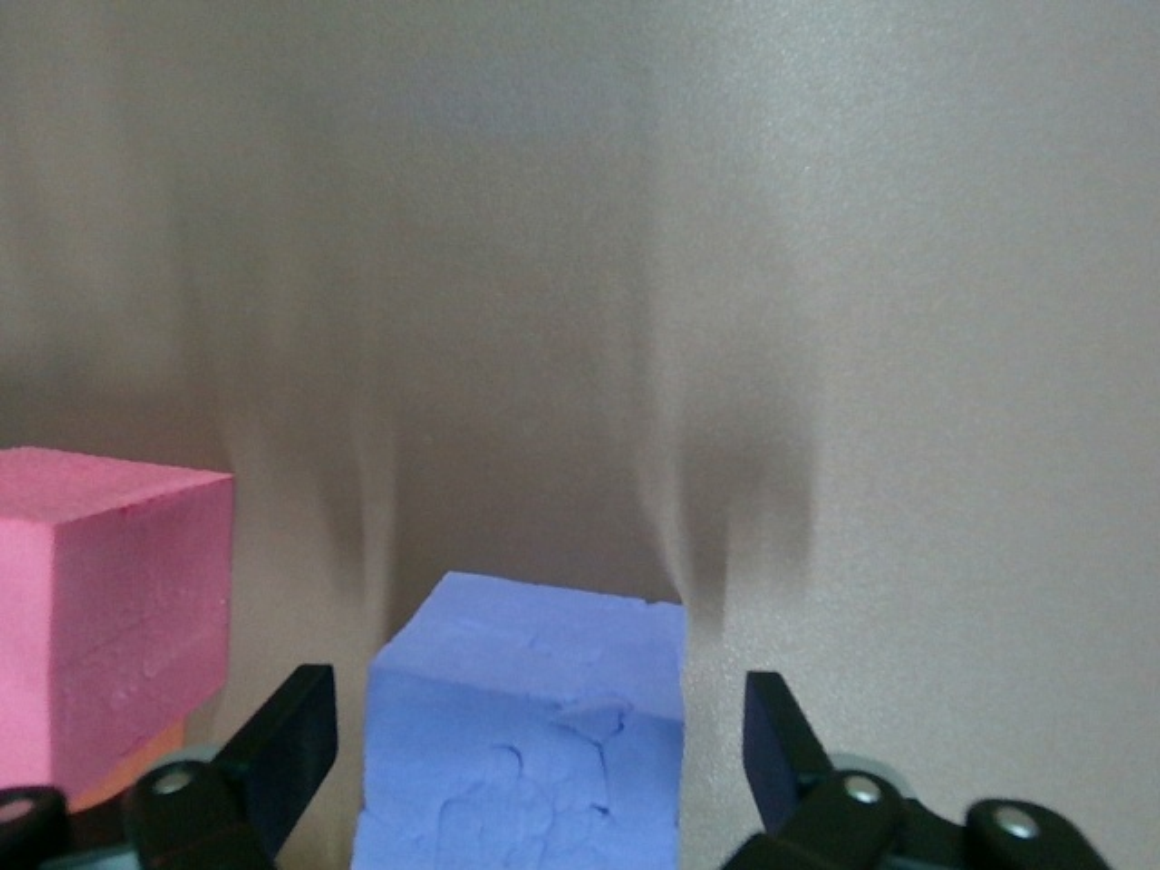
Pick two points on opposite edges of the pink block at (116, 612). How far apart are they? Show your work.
Actual size ≈ 7.1 cm
Edge pixels: (116, 461), (116, 762)
Size in the image = 762 − 461 = 301 px
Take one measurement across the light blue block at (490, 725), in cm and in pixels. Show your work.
Actual size ≈ 5.4 cm
Edge pixels: (367, 719), (682, 736)
Size in the image = √((682 − 367)² + (736 − 719)²) = 315 px
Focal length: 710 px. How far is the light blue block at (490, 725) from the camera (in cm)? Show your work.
Distance from the camera = focal length × actual size ÷ size in the image = 710 × 5.4 ÷ 315 = 12.2 cm
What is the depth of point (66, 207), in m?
0.18
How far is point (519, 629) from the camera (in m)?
0.15
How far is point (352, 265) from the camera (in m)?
0.18
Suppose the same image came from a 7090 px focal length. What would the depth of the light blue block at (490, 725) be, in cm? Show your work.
Distance from the camera = focal length × actual size ÷ size in the image = 7090 × 5.4 ÷ 315 = 121.5 cm
